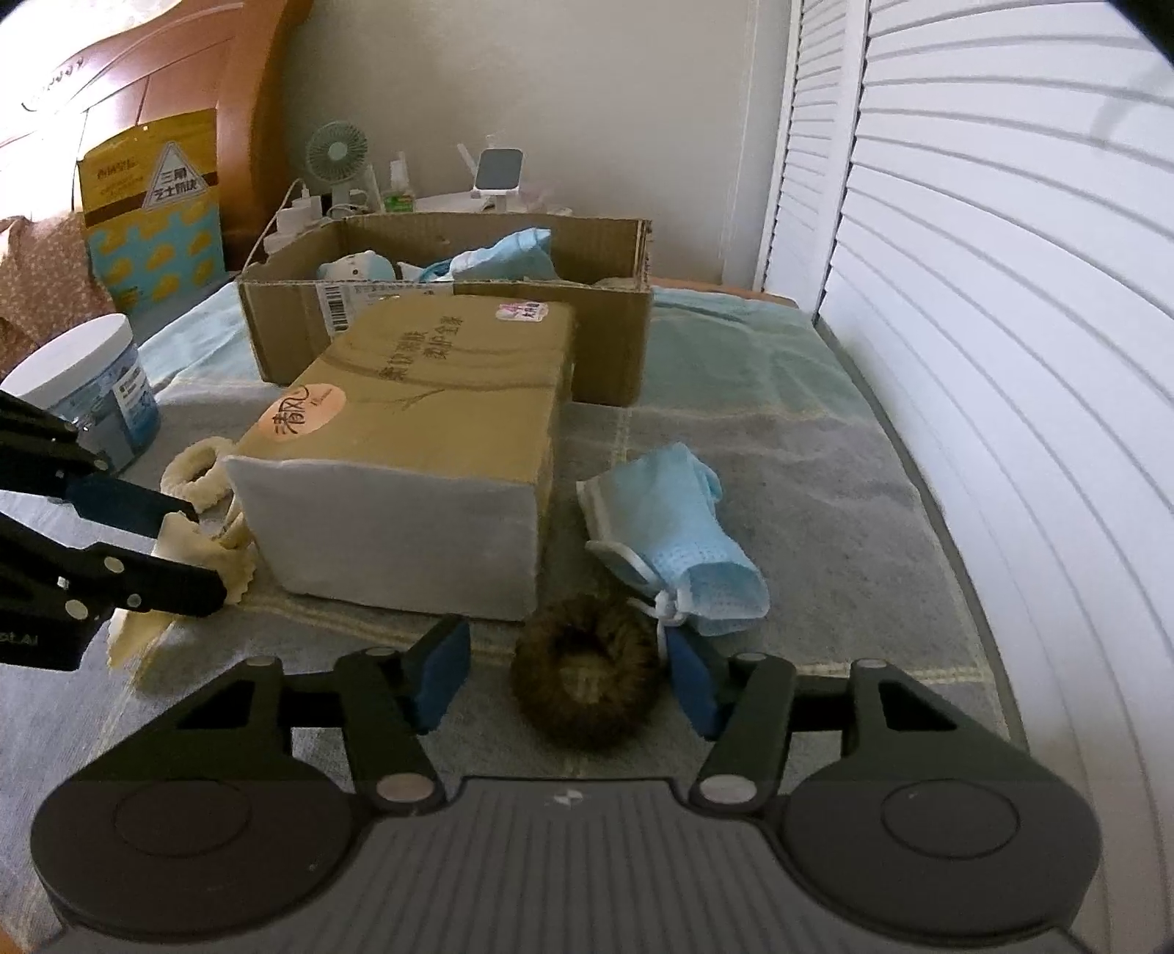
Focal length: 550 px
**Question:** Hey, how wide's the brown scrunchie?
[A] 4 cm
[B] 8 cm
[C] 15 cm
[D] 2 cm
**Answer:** A

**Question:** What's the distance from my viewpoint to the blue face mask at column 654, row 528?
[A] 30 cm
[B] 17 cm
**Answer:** B

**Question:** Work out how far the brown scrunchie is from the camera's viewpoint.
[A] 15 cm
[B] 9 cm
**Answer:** A

